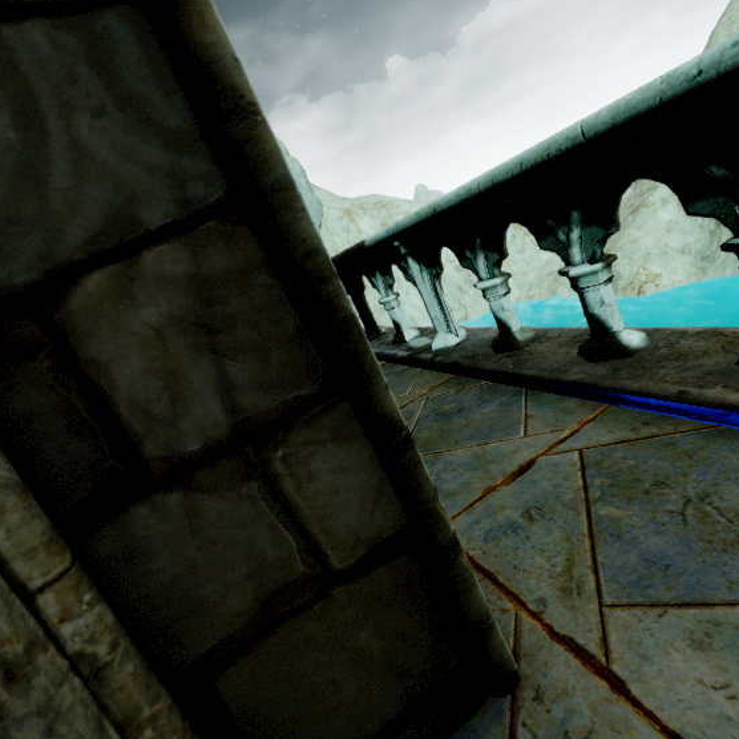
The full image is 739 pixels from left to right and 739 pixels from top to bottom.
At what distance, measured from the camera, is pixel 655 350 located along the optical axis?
2.44 metres

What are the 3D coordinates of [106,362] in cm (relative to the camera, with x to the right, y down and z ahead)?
(-53, -2, 83)

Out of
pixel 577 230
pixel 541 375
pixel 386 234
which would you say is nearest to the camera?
pixel 577 230

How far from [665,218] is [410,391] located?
21982 mm

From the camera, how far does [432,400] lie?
11.3 ft

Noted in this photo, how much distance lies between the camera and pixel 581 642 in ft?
4.31

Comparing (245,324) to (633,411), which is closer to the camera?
(245,324)

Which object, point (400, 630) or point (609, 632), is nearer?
point (400, 630)

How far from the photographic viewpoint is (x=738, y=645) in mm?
1154

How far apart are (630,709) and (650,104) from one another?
2012mm

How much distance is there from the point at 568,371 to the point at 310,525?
84.3 inches

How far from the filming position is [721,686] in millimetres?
1093

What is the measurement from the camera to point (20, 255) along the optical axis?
2.49ft

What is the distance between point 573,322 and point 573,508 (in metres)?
23.9

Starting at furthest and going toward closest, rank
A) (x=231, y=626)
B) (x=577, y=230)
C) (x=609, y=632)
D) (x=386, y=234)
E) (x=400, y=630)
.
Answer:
(x=386, y=234) → (x=577, y=230) → (x=609, y=632) → (x=400, y=630) → (x=231, y=626)

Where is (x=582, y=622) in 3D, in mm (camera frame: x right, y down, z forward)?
(650, 772, 1365)

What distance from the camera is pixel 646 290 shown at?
1908 cm

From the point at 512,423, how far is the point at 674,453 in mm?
875

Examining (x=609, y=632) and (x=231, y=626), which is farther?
(x=609, y=632)

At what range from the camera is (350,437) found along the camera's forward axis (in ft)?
3.41

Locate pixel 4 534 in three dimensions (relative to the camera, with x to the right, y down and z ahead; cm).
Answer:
(-55, 25, 63)

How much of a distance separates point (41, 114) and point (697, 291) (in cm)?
2244

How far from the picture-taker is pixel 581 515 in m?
1.75
